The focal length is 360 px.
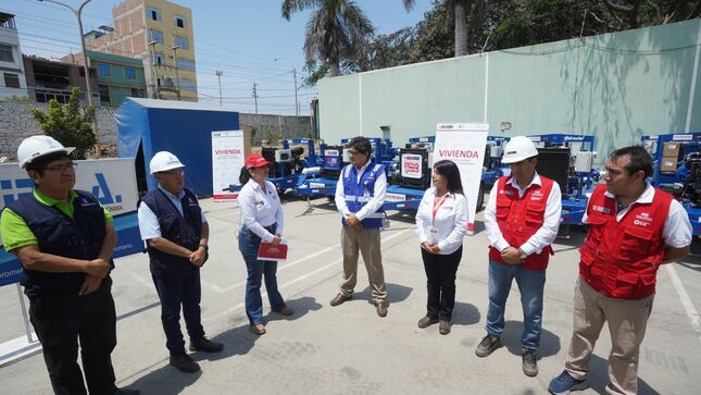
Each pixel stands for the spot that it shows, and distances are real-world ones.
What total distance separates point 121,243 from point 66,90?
42378 mm

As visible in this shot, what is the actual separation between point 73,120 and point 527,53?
17.4 meters

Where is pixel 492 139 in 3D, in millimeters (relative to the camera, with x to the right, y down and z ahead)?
(4412, -1785, 11180)

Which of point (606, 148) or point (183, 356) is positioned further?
point (606, 148)

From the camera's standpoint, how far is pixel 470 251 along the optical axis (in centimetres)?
569

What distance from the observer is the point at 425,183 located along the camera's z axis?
768cm

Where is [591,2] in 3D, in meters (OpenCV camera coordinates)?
(10.81, -8.72, 16.17)

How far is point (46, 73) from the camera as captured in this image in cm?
3628

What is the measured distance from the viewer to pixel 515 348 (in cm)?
311

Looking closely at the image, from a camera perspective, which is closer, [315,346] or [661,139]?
[315,346]

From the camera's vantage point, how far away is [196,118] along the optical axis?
1133 cm

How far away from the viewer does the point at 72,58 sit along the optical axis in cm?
4712

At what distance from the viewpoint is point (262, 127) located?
3072 cm

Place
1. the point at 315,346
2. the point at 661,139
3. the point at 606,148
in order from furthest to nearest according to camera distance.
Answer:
1. the point at 606,148
2. the point at 661,139
3. the point at 315,346

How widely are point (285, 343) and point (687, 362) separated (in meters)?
3.31

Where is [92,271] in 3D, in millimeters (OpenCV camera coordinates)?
(-1549, 444, 2170)

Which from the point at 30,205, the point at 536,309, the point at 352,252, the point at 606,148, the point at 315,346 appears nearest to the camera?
the point at 30,205

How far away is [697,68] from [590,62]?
2672 millimetres

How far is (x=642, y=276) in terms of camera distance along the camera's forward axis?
2113mm

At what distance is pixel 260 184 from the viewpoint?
3.39 m

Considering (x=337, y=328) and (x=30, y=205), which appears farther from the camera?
(x=337, y=328)

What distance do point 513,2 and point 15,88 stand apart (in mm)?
41119

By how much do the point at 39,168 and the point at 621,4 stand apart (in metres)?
19.8
